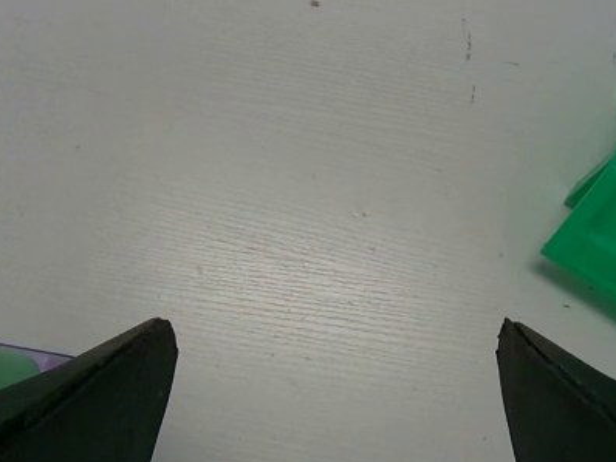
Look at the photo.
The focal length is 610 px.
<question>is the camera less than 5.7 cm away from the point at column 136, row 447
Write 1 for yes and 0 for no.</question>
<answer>0</answer>
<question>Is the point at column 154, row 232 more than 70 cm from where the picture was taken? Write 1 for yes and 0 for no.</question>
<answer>0</answer>
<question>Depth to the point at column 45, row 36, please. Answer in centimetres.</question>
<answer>Approximately 42.8 cm.</answer>
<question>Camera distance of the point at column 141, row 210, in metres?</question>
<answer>It's 0.391 m away.</answer>
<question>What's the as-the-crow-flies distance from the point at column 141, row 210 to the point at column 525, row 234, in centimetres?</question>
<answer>About 24.5 cm, straight-line.</answer>
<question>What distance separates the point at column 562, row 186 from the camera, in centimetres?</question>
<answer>Approximately 39.4 cm.</answer>
